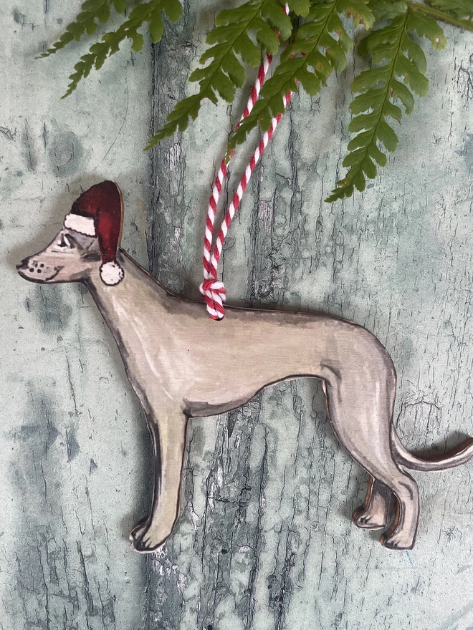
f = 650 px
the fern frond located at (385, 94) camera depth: 13.8 cm
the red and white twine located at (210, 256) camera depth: 15.1 cm
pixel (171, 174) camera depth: 15.4 cm
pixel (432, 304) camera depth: 15.9 cm
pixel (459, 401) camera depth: 16.3 cm
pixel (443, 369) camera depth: 16.2 cm
